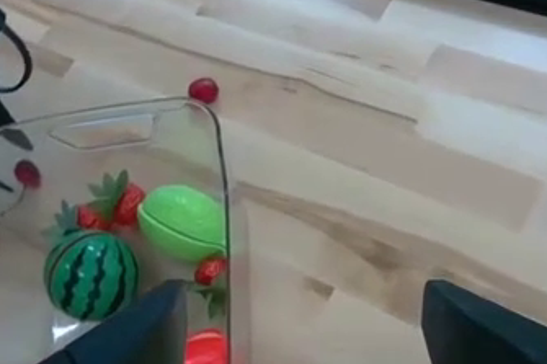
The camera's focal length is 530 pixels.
- From the camera's view, which side of the green fruit located at (182, 219) faces away from the small watermelon located at (92, 261), left or right, so a sideways reach there won't hit the small watermelon located at (92, 261)?
- Right.
- Measuring in pixels up from the bottom edge of the photo, is the green fruit located at (182, 219) at a greater height than the red cherry located at (203, 90)?
- No.
- Which way, right or left, would I slide the gripper in a photo edit to move it toward the red cherry located at (203, 90)?
- Left.
- Nudging the small watermelon located at (92, 261) so it sits nearer the image's vertical centre line means moving it which way, left or right?
- Right.
